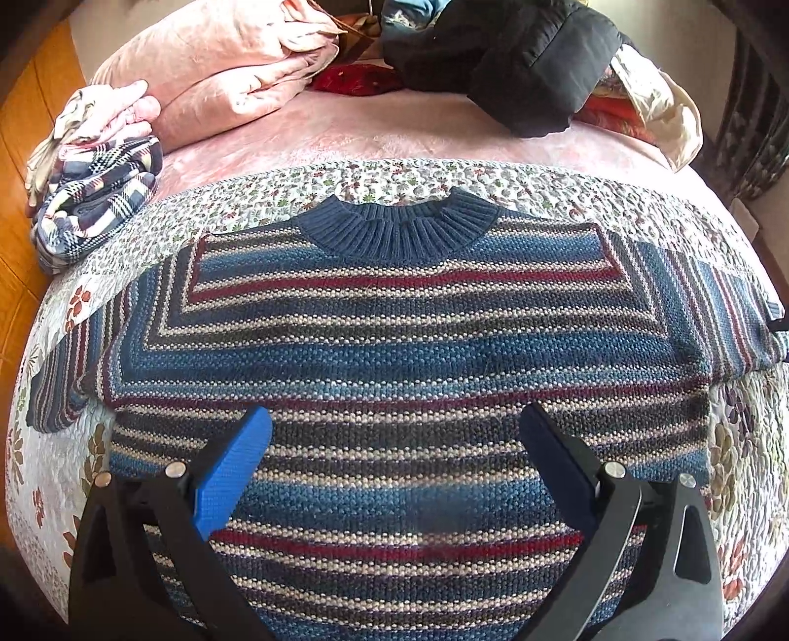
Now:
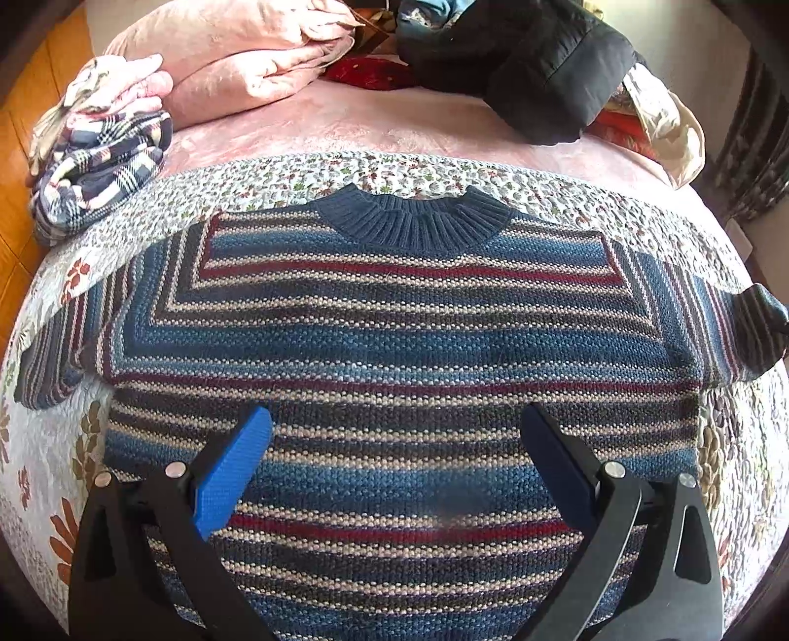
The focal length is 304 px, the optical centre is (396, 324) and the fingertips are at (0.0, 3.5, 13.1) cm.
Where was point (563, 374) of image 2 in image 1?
[556, 381]
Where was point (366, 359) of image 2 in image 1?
[345, 376]
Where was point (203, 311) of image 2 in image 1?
[193, 334]
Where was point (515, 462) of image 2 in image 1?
[503, 478]
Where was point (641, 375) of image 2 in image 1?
[644, 376]
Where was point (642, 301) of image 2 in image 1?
[644, 294]
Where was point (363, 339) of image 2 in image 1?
[342, 356]
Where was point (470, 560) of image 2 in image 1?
[455, 579]
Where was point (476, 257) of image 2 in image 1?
[460, 262]
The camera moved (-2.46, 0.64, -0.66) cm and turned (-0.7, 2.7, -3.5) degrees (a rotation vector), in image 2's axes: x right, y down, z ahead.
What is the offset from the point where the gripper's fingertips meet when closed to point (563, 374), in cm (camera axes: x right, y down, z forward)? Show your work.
In image 1: (556, 381)
Lens distortion: too large to triangulate
Depth ≈ 19.9 cm
Right of the camera ≈ 12.4 cm
Down from the camera ≈ 3.7 cm
Offset = (right, down, depth) − fingertips = (12.4, 3.7, 19.9) − (0.0, 3.5, 13.1) = (12.4, 0.2, 6.8) cm
Would the fingertips close on that exact spot? no
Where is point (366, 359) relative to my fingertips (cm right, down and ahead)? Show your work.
In image 1: (345, 376)
Lens distortion: small
Corrected for the turn = (345, 376) rotated by (0.7, -2.7, 3.5) degrees = (327, 369)
Shift in x = 327 − 366 = -39 px
Pixels from centre = 327 − 396 = -69 px
Depth = (focal length × move right − pixels from centre × move ahead) ÷ shift = (304 × (-2.46) − (-69) × (-0.66)) ÷ (-39) = (-747.84 − 45.54) ÷ (-39) = -793.38 ÷ (-39) = 20.3 cm
Right of the camera = (x − centre x) × depth ÷ focal length = (366 − 396) × 20.3 ÷ 304 = -2.0 cm
Down from the camera = (y − centre y) × depth ÷ focal length = (359 − 324) × 20.3 ÷ 304 = 2.3 cm
Offset = (right, down, depth) − fingertips = (-2.0, 2.3, 20.3) − (0.0, 3.5, 13.1) = (-2.0, -1.2, 7.2) cm
Would the fingertips close on that exact spot? no
